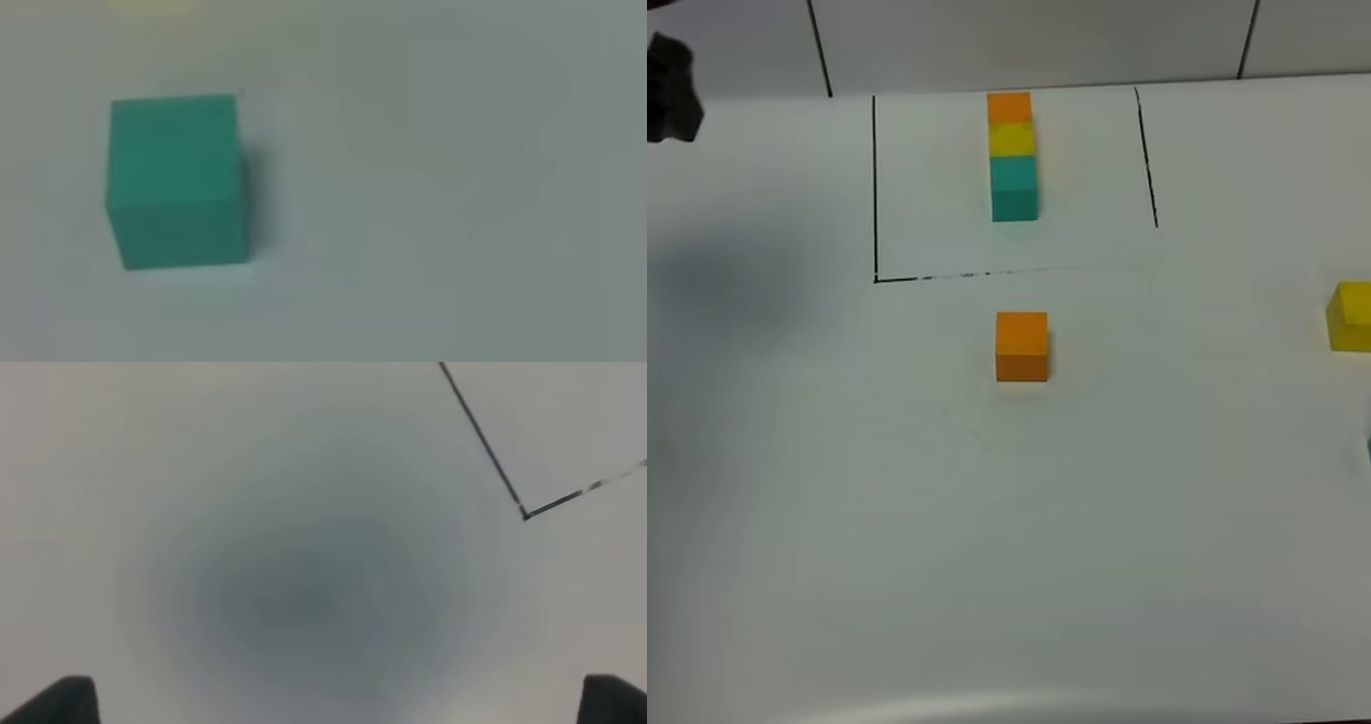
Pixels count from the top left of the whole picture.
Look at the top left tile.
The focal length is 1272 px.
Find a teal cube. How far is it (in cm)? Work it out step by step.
Location: (176, 178)
Endpoints: (171, 99), (181, 266)
Size in pixels = sqrt((181 - 171)^2 + (266 - 99)^2) = 167 px
True size: about 5.3 cm
Distance from the camera = focal length * true size / size in pixels = 1272 * 5.3 / 167 = 40.4 cm
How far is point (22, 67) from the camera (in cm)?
45.7
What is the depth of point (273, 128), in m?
0.439
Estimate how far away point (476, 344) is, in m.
0.387
